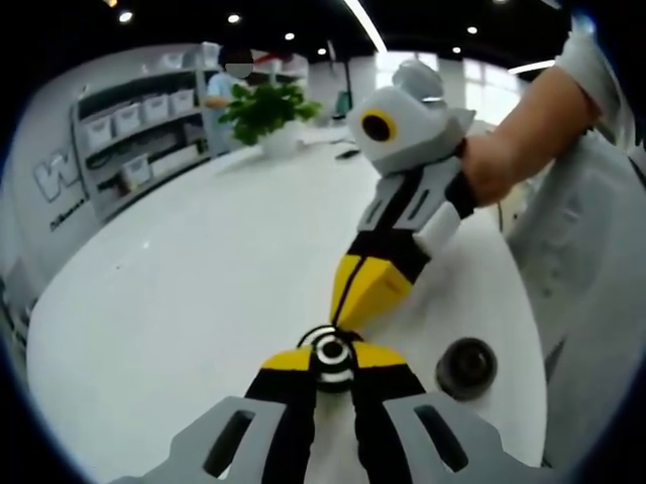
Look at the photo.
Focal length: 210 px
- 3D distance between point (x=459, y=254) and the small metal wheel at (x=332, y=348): 17.2 cm
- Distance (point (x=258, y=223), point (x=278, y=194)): 11.4 cm
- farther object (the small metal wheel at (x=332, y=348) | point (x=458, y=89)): point (x=458, y=89)
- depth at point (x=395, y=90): 11.3 cm
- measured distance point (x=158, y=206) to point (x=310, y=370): 69.5 cm
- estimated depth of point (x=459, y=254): 20.5 cm
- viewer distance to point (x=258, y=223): 30.4 cm
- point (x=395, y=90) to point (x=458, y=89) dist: 538.2 cm
